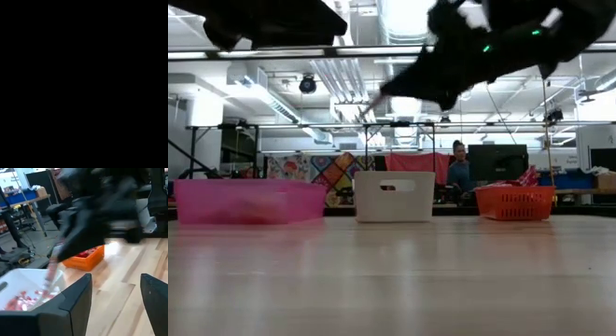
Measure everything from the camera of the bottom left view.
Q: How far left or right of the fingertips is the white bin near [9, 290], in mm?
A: left 280 mm
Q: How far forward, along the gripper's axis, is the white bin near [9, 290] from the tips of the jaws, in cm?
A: 26.9 cm
